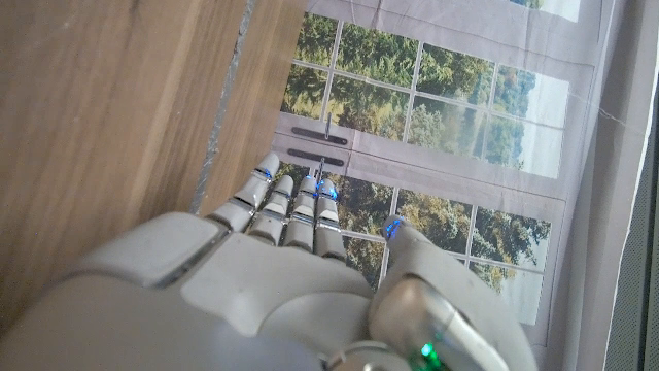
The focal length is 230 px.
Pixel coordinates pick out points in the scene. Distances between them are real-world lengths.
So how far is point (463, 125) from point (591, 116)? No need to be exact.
334 mm.

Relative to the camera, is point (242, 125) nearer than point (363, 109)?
Yes.

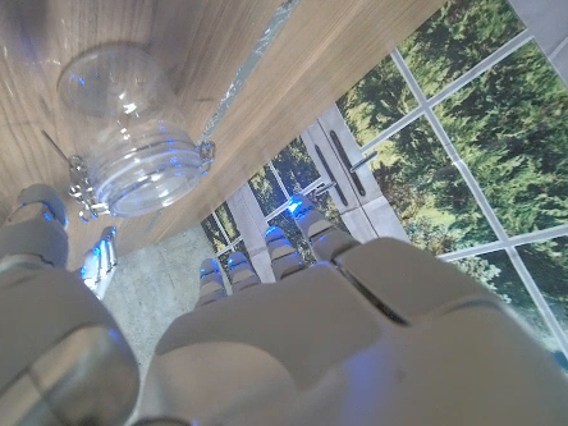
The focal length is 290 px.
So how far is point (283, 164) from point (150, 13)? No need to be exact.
497 mm.

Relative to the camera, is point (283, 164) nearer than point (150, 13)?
No.

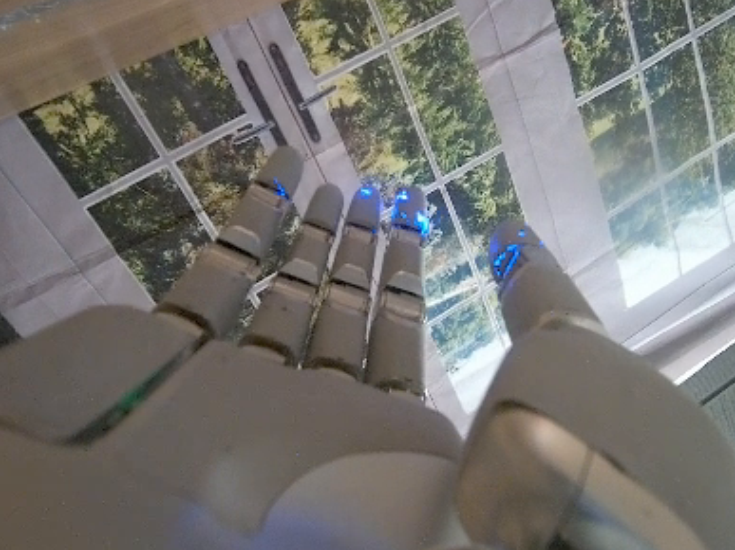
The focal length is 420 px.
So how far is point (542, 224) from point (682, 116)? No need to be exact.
322 mm.

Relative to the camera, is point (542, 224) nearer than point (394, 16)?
No.

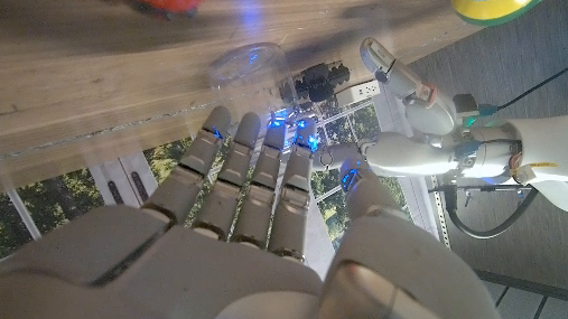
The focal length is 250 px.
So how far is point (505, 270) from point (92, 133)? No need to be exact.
2517 mm.

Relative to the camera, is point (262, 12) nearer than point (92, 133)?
Yes.

